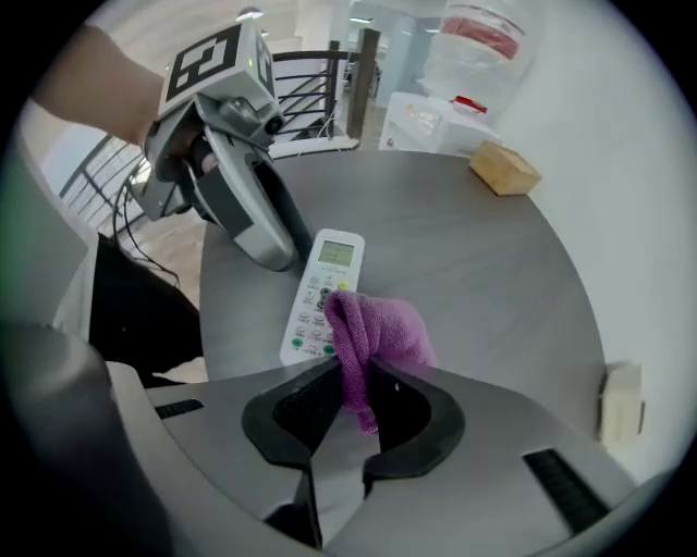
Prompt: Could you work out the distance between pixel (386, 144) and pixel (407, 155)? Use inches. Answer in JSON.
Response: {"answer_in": 11.5}

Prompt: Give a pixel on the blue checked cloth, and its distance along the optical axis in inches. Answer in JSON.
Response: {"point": null, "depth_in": null}

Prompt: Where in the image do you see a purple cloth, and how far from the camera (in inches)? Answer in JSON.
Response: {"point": [376, 332], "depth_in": 4.2}

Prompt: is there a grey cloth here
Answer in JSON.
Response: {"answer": false}

